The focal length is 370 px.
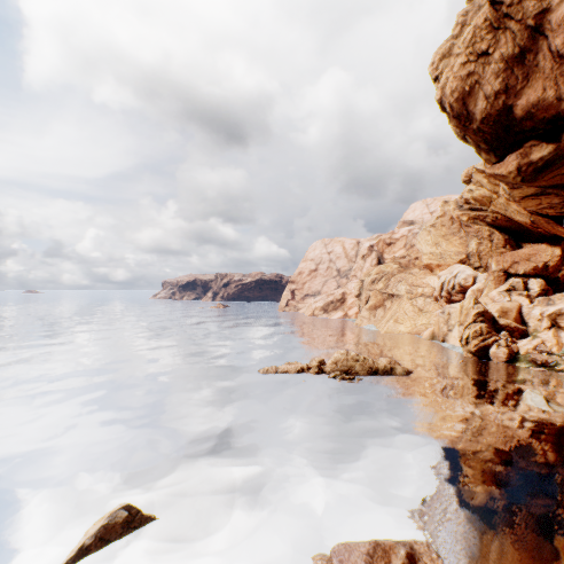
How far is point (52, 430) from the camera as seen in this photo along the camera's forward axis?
25380mm

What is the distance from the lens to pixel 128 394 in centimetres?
3348

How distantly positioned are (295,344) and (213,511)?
4476 cm

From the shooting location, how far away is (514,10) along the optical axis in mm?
23153

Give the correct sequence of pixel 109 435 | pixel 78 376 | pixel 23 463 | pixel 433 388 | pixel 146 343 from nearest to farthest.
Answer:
pixel 23 463, pixel 109 435, pixel 433 388, pixel 78 376, pixel 146 343

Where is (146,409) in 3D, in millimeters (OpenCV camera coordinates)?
(-11041, 10454, 29537)

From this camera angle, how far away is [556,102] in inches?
866

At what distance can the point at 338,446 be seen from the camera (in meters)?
23.0

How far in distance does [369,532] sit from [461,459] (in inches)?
368

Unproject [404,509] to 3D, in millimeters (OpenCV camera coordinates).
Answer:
(5585, 10445, 16502)

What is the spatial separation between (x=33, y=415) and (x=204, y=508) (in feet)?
64.0

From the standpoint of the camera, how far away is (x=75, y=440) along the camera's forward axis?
77.6ft

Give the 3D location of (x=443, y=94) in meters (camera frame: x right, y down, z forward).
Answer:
(12.58, -14.57, 29.07)

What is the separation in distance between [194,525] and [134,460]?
746cm

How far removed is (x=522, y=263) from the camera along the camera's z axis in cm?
5625

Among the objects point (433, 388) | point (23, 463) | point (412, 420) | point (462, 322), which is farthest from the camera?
point (462, 322)

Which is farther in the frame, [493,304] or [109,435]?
[493,304]

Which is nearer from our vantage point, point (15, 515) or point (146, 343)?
point (15, 515)

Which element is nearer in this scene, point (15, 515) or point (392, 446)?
point (15, 515)

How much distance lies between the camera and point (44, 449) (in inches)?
880

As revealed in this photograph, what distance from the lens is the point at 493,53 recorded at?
81.3ft

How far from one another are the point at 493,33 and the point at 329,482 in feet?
98.1

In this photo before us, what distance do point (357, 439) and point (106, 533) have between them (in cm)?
1537
